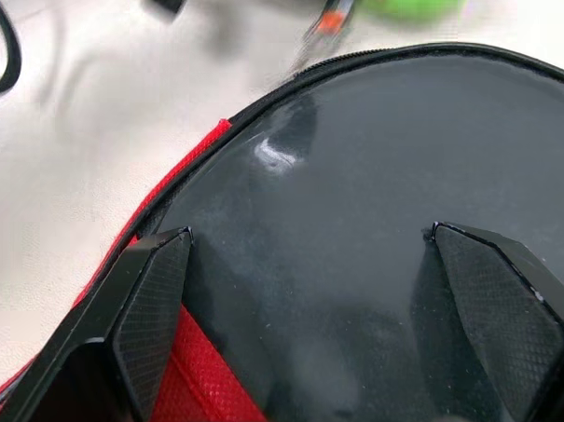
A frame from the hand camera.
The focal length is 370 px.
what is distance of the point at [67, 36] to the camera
18.4 centimetres.
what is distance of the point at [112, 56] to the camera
17.7 centimetres.
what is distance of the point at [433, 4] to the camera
17.0 centimetres.
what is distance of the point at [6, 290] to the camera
11.9 centimetres.
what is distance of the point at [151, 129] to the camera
15.4 centimetres.
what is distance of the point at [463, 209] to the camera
11.2 centimetres.
